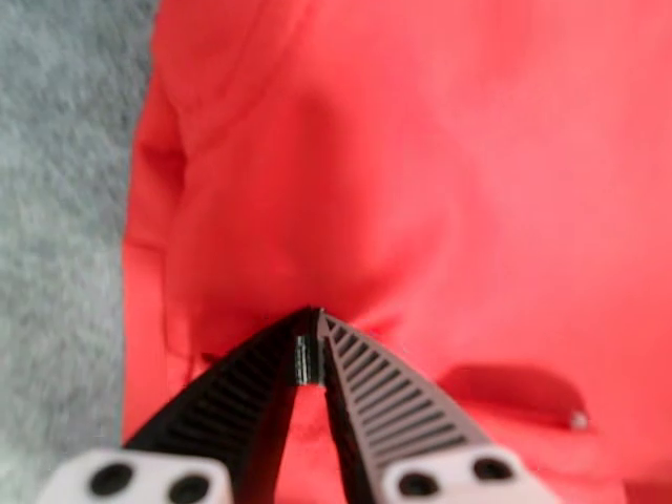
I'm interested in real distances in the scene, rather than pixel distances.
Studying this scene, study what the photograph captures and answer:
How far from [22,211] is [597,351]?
0.164 m

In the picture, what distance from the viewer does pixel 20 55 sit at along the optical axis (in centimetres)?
11.3

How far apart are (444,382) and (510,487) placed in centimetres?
7.2

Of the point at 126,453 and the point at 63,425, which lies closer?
the point at 126,453

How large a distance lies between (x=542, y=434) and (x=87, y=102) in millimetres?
156

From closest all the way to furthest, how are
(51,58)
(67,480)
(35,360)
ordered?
1. (67,480)
2. (51,58)
3. (35,360)

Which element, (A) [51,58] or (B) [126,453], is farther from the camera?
(A) [51,58]

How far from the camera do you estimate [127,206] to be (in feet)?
0.395

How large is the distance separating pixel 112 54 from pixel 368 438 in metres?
0.103

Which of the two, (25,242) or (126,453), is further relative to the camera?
(25,242)

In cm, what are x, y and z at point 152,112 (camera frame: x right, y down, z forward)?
(-4.4, -3.3, 11.4)

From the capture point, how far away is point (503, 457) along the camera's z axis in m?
0.076

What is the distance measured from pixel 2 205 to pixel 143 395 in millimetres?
63

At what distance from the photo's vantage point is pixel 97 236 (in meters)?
0.126

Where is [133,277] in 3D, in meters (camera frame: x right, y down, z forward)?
(-0.054, 0.007, 0.126)

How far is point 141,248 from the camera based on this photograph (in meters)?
0.125

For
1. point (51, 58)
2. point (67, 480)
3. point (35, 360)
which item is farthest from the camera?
point (35, 360)

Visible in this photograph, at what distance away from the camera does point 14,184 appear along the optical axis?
12.2 centimetres

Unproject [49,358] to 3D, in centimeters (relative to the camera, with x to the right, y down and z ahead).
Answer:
(-8.2, 3.0, 13.6)

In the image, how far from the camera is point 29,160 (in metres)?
0.120

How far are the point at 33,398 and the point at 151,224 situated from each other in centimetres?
6.8

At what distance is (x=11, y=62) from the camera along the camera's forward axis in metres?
0.113

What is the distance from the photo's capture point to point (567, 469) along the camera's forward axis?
5.85 inches
